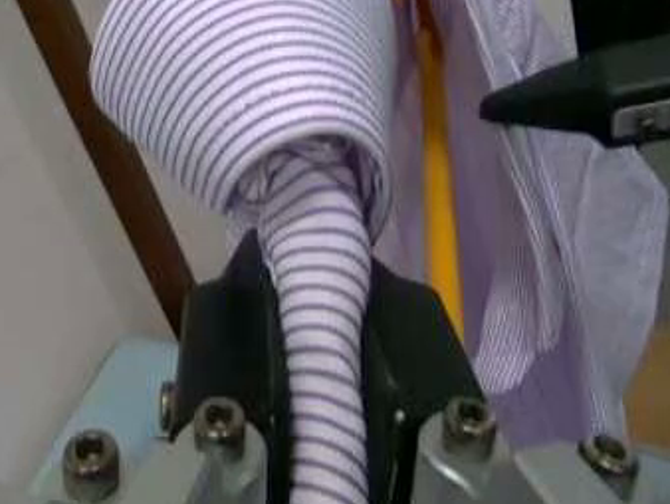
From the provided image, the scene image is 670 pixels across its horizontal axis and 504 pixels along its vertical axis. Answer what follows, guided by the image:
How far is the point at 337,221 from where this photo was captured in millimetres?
121

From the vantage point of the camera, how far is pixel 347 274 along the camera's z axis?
11.9 centimetres

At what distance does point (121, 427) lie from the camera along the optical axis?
645mm

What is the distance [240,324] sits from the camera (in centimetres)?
11.4
